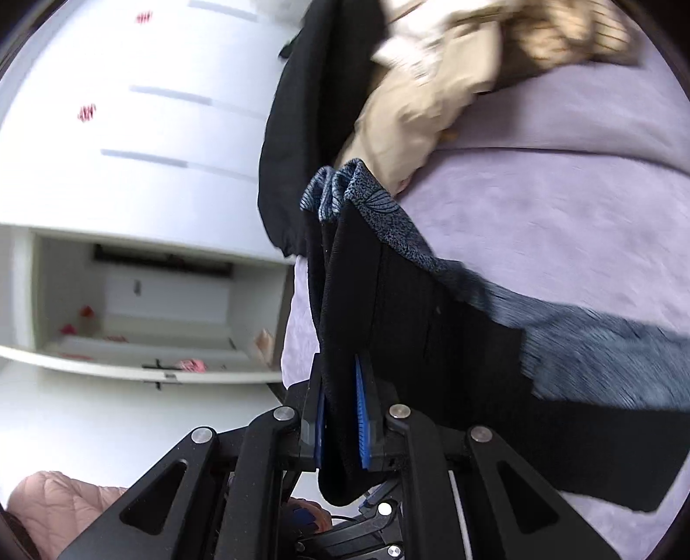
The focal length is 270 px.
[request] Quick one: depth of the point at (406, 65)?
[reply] 25.9 cm
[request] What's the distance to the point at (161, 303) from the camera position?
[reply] 295.0 cm
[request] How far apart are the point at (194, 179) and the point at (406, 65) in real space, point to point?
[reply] 112.7 cm
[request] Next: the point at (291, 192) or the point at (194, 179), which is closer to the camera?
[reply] the point at (291, 192)
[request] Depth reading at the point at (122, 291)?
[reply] 256.6 cm
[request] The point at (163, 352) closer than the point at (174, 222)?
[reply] no
